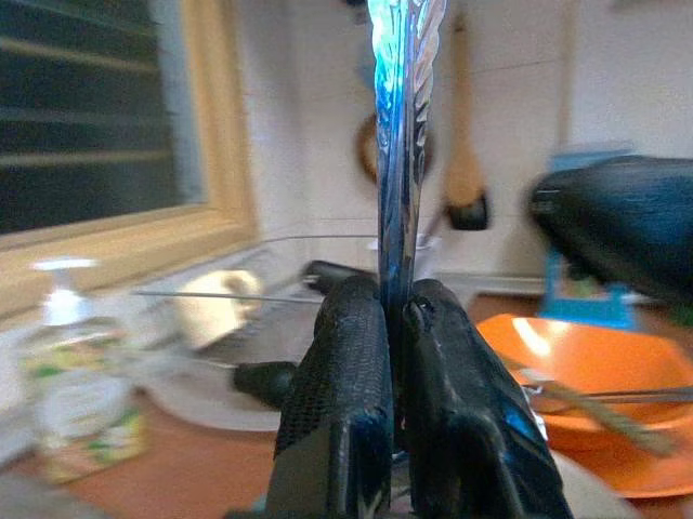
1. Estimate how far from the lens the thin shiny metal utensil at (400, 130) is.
It's about 0.083m away.
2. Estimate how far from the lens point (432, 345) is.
It's about 0.069m away.
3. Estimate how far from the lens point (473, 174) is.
It's about 0.685m away.
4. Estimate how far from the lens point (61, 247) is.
It's about 0.501m away.
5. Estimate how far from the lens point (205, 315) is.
It's about 0.492m away.
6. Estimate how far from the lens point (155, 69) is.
It's about 0.643m away.
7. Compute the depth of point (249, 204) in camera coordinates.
It's about 0.739m away.
